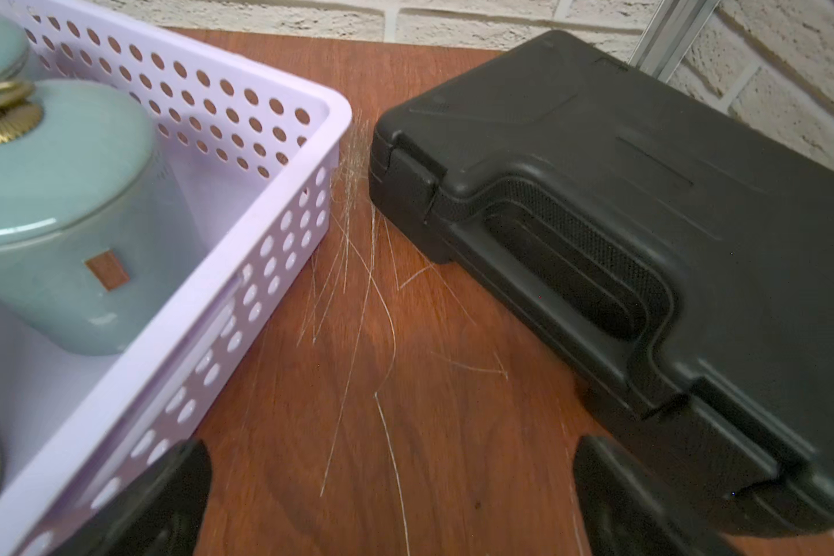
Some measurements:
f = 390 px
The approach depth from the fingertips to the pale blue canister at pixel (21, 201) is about 0.050m.
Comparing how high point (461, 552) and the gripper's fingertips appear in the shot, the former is lower.
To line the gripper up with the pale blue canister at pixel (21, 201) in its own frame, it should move 0.118m to the left and 0.044m up.
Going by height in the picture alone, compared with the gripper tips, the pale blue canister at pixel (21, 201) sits higher.
